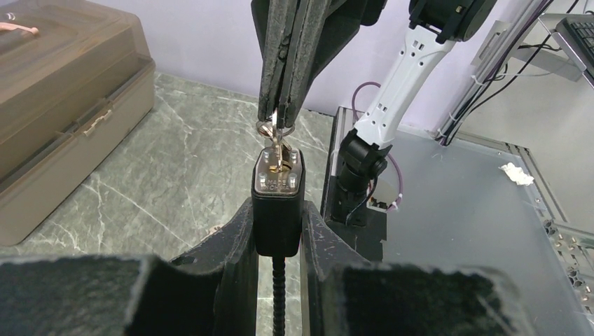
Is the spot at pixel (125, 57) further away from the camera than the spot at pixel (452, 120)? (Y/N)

N.

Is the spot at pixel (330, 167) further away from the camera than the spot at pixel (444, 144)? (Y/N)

N.

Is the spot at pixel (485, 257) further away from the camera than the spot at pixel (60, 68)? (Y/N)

Y.

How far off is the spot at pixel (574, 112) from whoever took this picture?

Approx. 85.3 cm.

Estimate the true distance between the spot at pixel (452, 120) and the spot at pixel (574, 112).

Approx. 38.8 cm.

